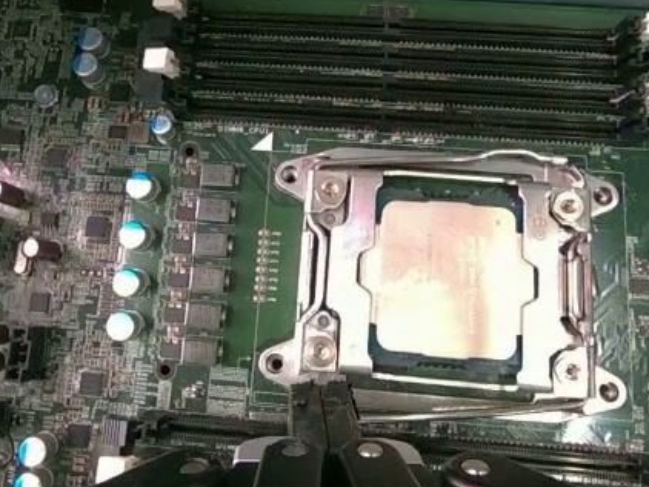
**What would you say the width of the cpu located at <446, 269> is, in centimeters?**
4.9 cm

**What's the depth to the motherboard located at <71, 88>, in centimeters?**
19.9 cm

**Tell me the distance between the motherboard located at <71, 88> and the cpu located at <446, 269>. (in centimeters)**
13.0 cm

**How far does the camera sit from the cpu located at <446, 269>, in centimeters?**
17.2 cm

